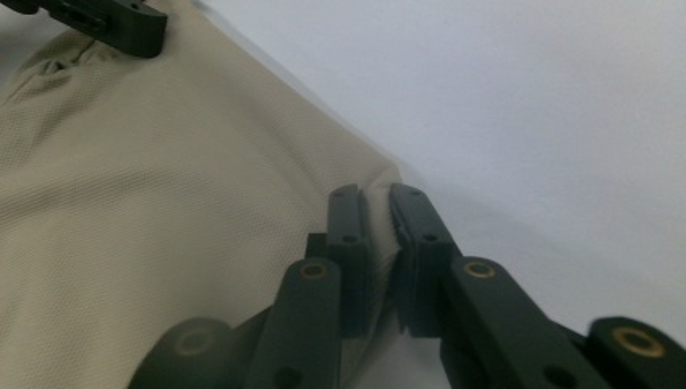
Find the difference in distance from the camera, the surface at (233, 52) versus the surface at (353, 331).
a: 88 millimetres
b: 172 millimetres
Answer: a: 88 millimetres
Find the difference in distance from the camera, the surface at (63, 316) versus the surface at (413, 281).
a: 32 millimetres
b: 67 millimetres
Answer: a: 32 millimetres
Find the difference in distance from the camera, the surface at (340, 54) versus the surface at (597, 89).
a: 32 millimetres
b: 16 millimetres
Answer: a: 32 millimetres
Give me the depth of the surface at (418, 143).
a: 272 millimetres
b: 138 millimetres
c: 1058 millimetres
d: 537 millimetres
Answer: b: 138 millimetres
